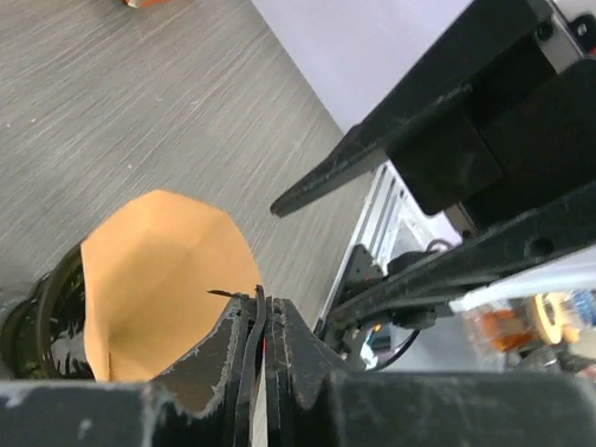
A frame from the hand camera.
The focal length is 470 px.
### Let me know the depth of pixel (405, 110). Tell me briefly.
Its depth is about 18.3 cm.

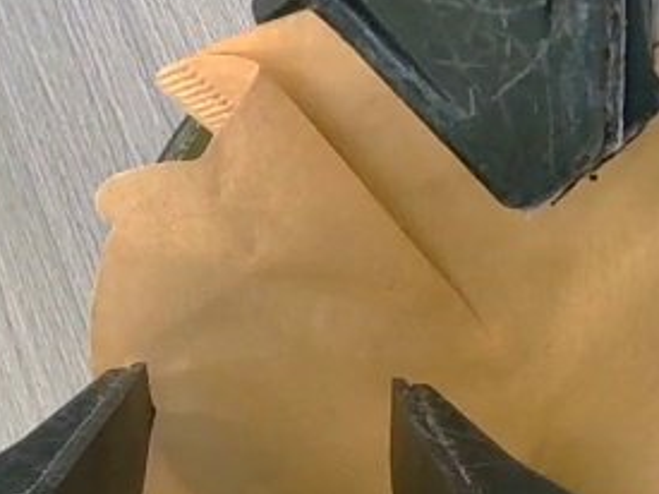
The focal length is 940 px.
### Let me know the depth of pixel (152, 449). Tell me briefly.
Its depth is about 14.4 cm.

